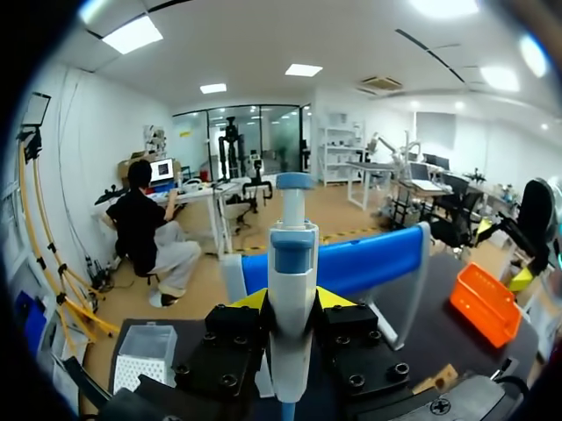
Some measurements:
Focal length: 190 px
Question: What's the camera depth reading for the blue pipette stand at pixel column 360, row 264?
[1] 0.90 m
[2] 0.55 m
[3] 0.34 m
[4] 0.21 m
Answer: [4]

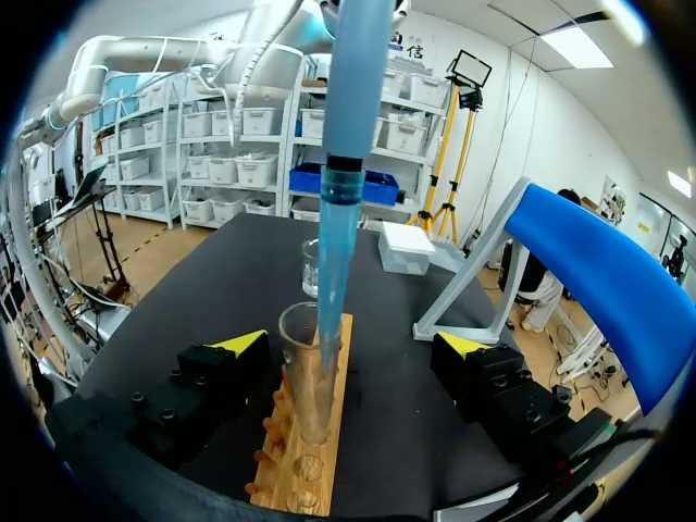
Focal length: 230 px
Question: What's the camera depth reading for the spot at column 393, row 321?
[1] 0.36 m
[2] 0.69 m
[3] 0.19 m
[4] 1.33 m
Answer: [1]

